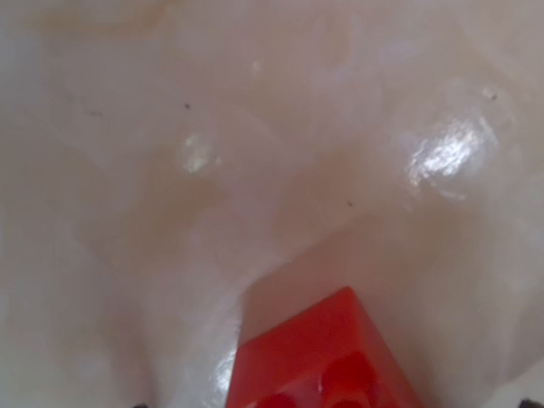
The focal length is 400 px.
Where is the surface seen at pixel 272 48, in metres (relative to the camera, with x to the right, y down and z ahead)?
(0.001, -0.027, 0.075)

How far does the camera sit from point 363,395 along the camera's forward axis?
2.84 inches

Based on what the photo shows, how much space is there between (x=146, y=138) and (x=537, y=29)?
0.08 m

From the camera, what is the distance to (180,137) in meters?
0.08

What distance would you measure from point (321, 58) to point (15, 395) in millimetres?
104

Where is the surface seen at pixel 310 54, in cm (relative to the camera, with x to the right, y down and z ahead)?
(0.8, -2.6, 7.4)

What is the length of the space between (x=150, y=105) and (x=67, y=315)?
0.05 meters

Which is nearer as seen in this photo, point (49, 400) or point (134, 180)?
point (134, 180)

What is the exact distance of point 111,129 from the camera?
0.08m

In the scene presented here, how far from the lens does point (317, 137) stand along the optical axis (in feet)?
0.26

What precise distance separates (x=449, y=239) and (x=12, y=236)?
9.3 centimetres

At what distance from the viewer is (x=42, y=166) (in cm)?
8.6

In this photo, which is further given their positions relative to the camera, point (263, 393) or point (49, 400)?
point (49, 400)

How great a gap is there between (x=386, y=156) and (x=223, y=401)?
7.1 centimetres

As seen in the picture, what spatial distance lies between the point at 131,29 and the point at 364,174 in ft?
0.16

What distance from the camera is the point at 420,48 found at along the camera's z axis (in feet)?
0.24

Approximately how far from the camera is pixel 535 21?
68 millimetres

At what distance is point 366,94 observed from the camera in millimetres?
76

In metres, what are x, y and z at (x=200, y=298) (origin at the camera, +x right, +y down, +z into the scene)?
(-0.015, 0.020, 0.095)

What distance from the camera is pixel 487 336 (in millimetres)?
93
